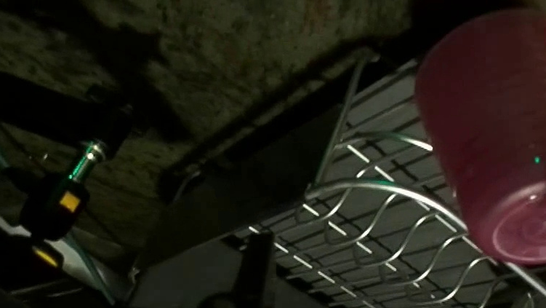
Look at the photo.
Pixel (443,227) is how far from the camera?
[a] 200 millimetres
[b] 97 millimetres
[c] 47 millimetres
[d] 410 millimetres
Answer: d
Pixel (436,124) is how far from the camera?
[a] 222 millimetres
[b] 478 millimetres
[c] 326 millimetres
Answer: a
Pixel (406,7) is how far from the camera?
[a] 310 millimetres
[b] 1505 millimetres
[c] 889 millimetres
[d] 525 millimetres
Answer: a
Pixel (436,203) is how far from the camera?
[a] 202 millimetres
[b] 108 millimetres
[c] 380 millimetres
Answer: c
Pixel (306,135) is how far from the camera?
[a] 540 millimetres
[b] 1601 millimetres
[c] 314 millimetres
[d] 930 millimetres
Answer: c
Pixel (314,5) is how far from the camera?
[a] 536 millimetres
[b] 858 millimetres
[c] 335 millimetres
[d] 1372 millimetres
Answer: c
